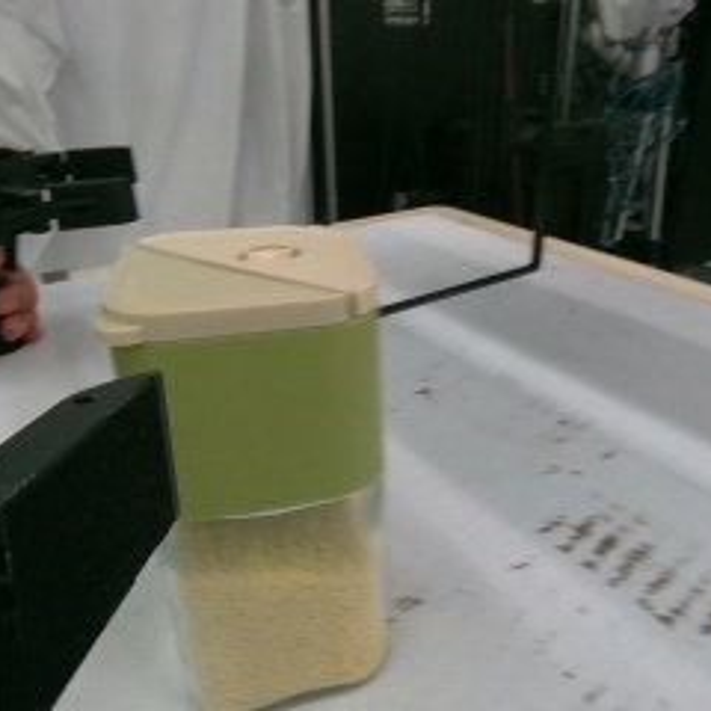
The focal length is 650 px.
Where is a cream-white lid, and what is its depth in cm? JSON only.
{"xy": [220, 282], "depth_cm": 14.5}
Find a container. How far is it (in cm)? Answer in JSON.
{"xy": [241, 315], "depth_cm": 13.4}
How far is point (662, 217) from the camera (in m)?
2.40
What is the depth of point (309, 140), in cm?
188.4
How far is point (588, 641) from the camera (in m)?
0.21
